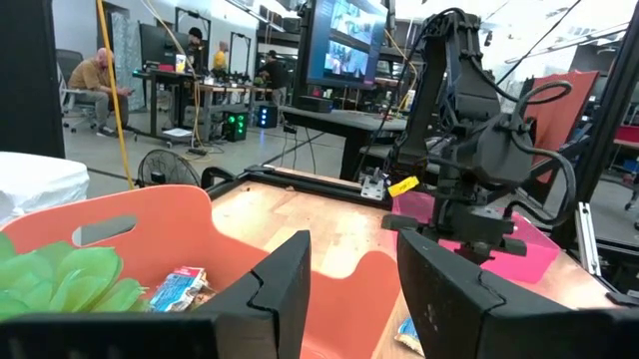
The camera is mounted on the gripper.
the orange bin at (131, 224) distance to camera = 1.1 ft
